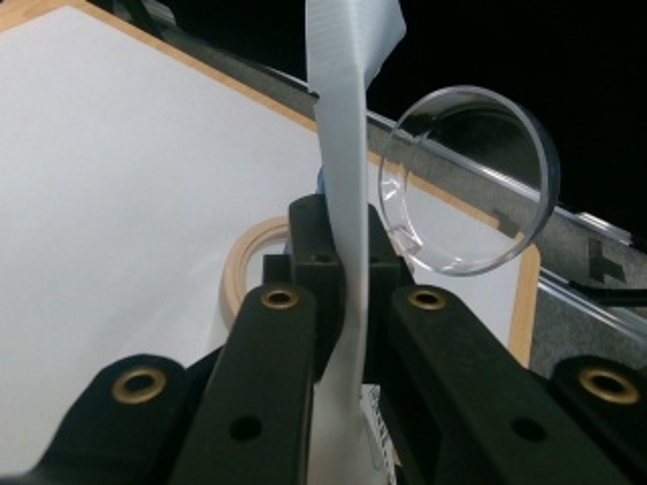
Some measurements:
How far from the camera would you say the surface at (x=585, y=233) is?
The estimated depth of the surface at (x=585, y=233) from the camera is 157.9 centimetres.
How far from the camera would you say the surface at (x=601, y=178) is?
The estimated depth of the surface at (x=601, y=178) from the camera is 128.0 centimetres.
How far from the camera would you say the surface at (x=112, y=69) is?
The estimated depth of the surface at (x=112, y=69) from the camera is 38.9 centimetres.
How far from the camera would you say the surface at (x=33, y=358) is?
The estimated depth of the surface at (x=33, y=358) from the camera is 23.3 centimetres.
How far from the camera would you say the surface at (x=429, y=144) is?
The estimated depth of the surface at (x=429, y=144) from the camera is 20.4 centimetres.
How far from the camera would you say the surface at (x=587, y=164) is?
The estimated depth of the surface at (x=587, y=164) from the camera is 125.9 centimetres.
